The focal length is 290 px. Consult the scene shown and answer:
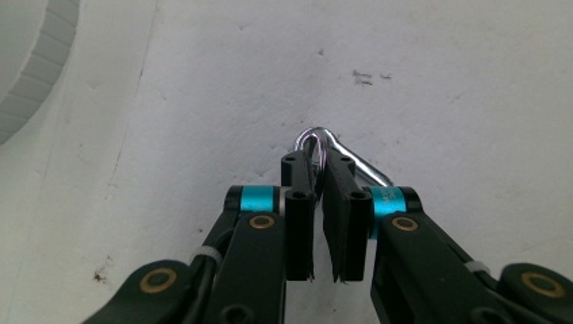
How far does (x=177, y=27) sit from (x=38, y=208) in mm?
104

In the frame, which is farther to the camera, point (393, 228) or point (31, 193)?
point (31, 193)

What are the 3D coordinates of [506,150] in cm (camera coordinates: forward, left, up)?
(11.3, -8.6, 0.4)

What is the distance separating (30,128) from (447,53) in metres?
0.189

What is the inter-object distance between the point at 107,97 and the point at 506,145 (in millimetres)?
170

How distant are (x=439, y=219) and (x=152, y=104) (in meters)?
0.130

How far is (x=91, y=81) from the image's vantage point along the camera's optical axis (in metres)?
0.134

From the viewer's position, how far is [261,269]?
0.169ft

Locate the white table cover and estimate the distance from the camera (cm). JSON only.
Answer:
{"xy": [475, 101], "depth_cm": 11.6}

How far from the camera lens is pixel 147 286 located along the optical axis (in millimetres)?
49

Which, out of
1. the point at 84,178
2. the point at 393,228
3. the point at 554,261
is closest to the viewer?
the point at 393,228

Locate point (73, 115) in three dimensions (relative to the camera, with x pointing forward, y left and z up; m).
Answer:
(0.134, 0.097, 0.021)

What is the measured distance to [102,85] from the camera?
13.4cm

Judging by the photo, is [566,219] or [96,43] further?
[96,43]

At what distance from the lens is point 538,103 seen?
11.4cm

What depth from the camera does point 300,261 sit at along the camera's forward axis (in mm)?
75

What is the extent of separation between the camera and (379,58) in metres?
0.121

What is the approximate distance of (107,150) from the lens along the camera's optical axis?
0.426 ft
